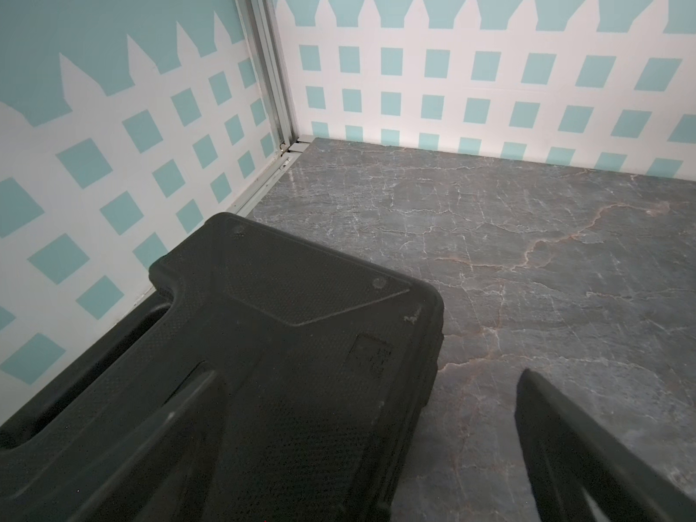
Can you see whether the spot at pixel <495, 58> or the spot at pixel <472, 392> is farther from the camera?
the spot at pixel <495, 58>
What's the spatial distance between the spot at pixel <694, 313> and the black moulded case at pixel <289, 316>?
Roughly 30.9 cm.
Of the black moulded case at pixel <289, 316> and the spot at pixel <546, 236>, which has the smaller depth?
The nearer one is the black moulded case at pixel <289, 316>.
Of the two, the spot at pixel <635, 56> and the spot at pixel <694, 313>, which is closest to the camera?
The spot at pixel <694, 313> is nearer.
